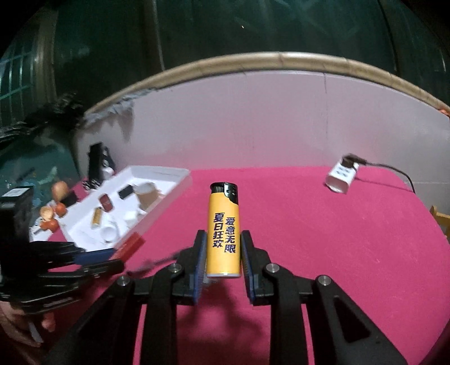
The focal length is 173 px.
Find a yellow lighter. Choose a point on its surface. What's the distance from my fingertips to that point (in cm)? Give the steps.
Where the fingertips would meet: pixel (225, 237), depth ≈ 12.9 cm
Yellow lighter: pixel (224, 224), depth ≈ 11.1 cm
Forward = object depth - fingertip depth = 11.1 - 12.9 = -1.8 cm
Right of the fingertips ≈ -0.1 cm
Down from the fingertips ≈ -1.3 cm
Distance = √(forward² + right² + down²) = √((-1.8)² + (-0.1)² + (-1.3)²) = 2.2 cm
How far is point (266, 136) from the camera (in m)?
0.397
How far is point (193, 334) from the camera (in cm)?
13.7
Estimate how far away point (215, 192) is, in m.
0.128
